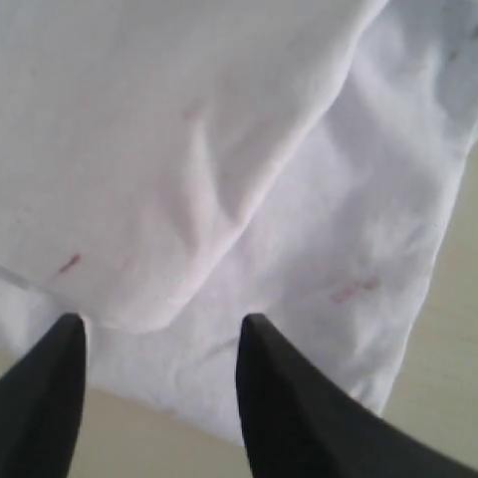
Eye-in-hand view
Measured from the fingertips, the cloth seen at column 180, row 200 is 7 centimeters away.
